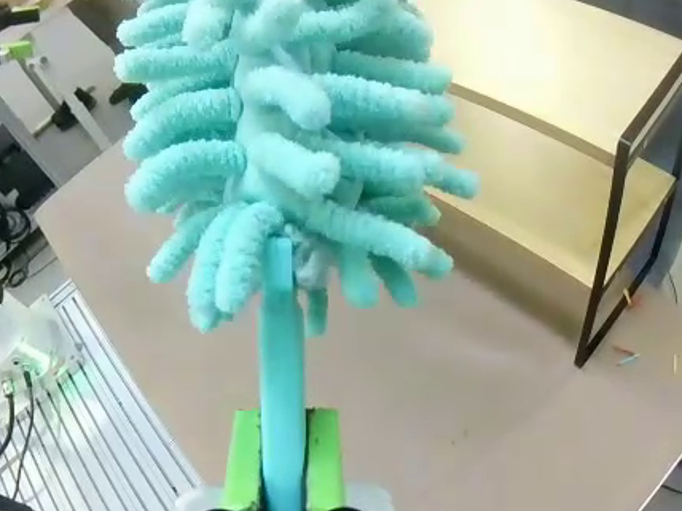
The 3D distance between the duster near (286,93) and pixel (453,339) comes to 65.9 centimeters.
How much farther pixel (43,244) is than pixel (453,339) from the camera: 160.5 centimeters.
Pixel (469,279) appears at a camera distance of 77.3 centimeters.
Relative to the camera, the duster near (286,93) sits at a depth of 10.0 centimeters.
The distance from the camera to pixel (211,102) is 11.0 centimeters.
